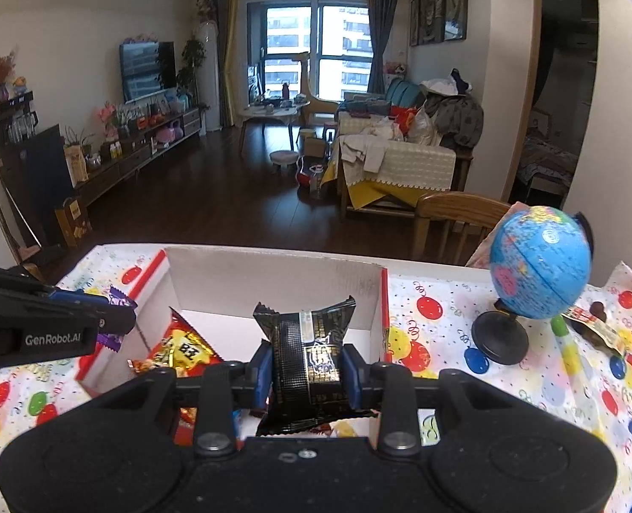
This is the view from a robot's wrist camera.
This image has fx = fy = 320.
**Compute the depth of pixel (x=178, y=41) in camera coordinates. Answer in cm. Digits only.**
327.8

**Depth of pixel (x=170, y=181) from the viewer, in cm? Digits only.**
270.7

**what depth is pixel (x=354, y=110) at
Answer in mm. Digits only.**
2505

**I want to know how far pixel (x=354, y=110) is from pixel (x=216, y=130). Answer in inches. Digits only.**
101.0

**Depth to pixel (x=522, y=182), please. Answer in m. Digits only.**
2.679

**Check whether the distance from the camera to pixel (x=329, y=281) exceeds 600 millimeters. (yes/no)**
no

